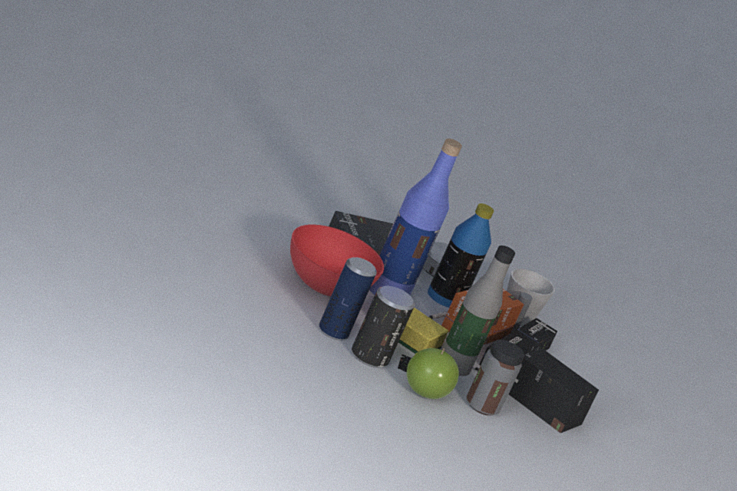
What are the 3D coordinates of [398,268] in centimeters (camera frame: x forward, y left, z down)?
(480.3, -5.1, 4.0)

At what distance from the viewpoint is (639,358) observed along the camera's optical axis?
5.01 metres

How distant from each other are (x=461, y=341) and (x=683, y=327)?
0.67m

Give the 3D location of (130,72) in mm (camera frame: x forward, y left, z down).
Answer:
(5240, 438, -319)

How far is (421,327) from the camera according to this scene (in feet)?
15.45

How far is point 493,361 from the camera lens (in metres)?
4.57

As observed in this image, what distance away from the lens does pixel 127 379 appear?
168.87 inches

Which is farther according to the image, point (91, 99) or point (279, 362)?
point (91, 99)

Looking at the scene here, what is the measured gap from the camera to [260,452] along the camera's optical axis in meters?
4.25

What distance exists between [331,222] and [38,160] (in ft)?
1.76

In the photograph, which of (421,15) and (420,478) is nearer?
(420,478)

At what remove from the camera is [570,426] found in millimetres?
4674

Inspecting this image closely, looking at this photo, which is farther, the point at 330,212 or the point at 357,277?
the point at 330,212

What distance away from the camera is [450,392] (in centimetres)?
457.8

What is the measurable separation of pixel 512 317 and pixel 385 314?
0.36 metres

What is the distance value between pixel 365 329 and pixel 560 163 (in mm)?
1142

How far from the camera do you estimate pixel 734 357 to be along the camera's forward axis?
515.7 centimetres
